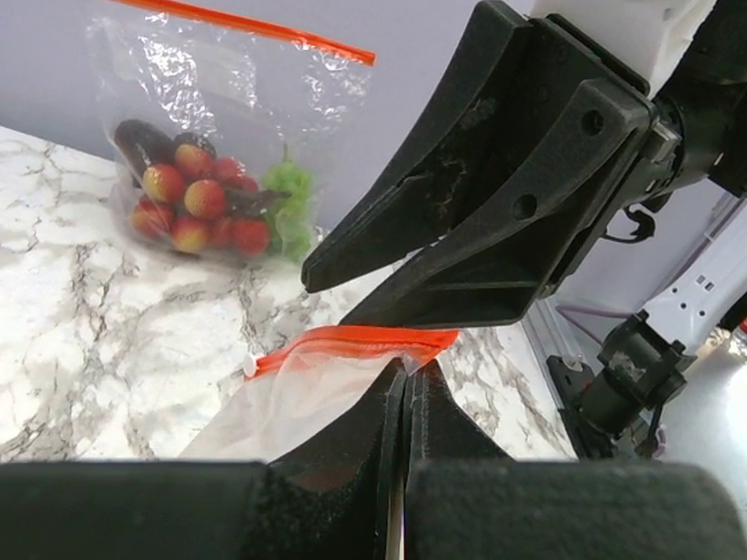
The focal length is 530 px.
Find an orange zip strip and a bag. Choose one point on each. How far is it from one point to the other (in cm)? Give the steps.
Orange zip strip: at (271, 32), depth: about 48.9 cm
Bag: at (225, 108), depth: about 51.0 cm
Difference across the image: about 8.1 cm
Depth difference = 51.0 - 48.9 = 2.1 cm
Straight-line distance = sqrt(difference across the image^2 + depth difference^2) = sqrt(8.1^2 + 2.1^2) = 8.4 cm
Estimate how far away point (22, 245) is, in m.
0.456
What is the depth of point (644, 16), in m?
0.164
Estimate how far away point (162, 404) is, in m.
0.398
